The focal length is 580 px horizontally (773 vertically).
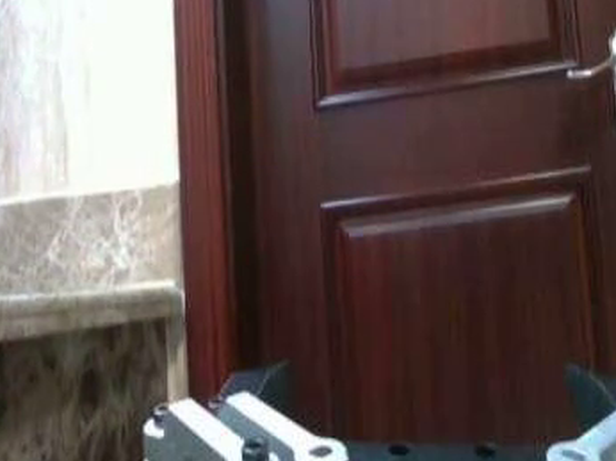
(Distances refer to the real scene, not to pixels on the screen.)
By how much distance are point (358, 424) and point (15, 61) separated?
0.746 meters

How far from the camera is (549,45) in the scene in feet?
3.073

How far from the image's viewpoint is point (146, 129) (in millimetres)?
1018

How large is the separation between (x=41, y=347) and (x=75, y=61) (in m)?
0.476

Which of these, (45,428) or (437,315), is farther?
(437,315)

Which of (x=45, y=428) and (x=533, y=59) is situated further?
(x=533, y=59)

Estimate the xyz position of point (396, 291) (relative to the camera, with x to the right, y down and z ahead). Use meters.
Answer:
(0.156, 0.077, 0.989)

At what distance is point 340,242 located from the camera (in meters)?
1.017

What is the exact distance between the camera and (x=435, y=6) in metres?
0.991

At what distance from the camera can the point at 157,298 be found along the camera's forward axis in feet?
2.878

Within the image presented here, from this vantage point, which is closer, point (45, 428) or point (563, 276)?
point (45, 428)

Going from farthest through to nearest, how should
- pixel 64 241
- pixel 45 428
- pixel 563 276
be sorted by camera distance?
pixel 64 241 → pixel 563 276 → pixel 45 428

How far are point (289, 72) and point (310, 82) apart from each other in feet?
0.140

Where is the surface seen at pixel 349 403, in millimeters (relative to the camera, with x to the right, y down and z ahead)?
(77, 220, 1000)

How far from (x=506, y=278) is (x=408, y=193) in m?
0.200

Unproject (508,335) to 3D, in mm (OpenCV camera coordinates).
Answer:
(338, 133, 940)

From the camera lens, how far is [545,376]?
922mm

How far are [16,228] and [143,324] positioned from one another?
0.976 feet

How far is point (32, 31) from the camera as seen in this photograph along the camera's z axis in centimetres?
105.8

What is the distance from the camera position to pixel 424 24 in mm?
995

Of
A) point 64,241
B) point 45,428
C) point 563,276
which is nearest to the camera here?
point 45,428

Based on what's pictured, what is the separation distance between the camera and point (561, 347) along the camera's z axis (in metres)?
0.915

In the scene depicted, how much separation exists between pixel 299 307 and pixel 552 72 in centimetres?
53.4
